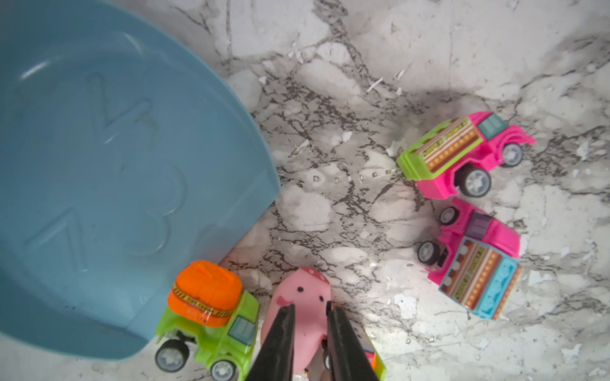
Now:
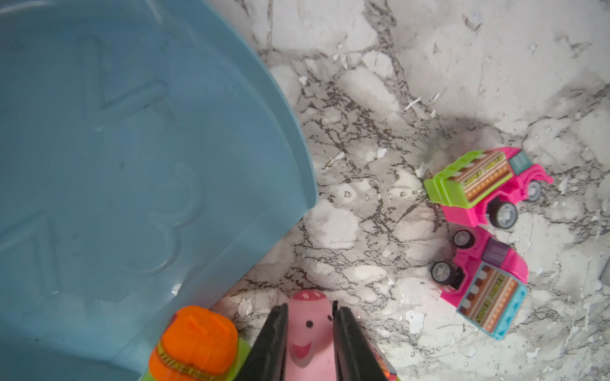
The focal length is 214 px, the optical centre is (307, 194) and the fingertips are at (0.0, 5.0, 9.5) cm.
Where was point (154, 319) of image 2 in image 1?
[156, 293]
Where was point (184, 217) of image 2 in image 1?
[172, 207]
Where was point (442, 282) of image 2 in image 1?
[426, 262]
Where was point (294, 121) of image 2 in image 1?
[247, 114]
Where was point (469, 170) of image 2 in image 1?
[430, 141]
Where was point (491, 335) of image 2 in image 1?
[477, 313]
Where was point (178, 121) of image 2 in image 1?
[161, 129]
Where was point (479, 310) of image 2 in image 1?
[459, 286]
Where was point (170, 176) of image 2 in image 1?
[158, 173]
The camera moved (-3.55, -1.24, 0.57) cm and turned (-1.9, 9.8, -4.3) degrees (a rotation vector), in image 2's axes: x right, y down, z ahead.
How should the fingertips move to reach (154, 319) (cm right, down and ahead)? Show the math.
In image 1: (156, 293)
Lens distortion: small
With the camera's turn undone = (156, 293) rotated by (1.9, -9.8, 4.3) degrees = (88, 285)
Disparity in x = 88 - 154 = -66 px
Pixels from centre = 88 - 307 = -219 px
Depth = (focal length * move right - pixels from centre * move ahead) / disparity = (214 * (-3.55) - (-219) * 0.57) / (-66) = (-759.7 - (-124.83)) / (-66) = -634.87 / (-66) = 9.6 cm
Right of the camera ≈ -6.9 cm
Down from the camera ≈ 5.3 cm
From the fingertips = (right, down, depth) - fingertips = (-6.9, 5.3, 9.6) - (0.0, 5.0, 9.5) = (-6.9, 0.3, 0.1) cm
Between the fingers? no
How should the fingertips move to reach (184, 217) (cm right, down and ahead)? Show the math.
In image 1: (172, 207)
Lens distortion: small
With the camera's turn undone = (172, 207) rotated by (1.9, -9.8, 4.3) degrees = (114, 188)
Disparity in x = 114 - 184 = -70 px
Pixels from centre = 114 - 307 = -193 px
Depth = (focal length * move right - pixels from centre * move ahead) / disparity = (214 * (-3.55) - (-193) * 0.57) / (-70) = (-759.7 - (-110.01)) / (-70) = -649.69 / (-70) = 9.3 cm
Right of the camera = (x - centre x) * depth / focal length = (184 - 307) * 9.3 / 214 = -5.3 cm
Down from the camera = (y - centre y) * depth / focal length = (217 - 194) * 9.3 / 214 = 1.0 cm
From the fingertips = (right, down, depth) - fingertips = (-5.3, 1.0, 9.3) - (0.0, 5.0, 9.5) = (-5.3, -4.0, -0.2) cm
Between the fingers? no
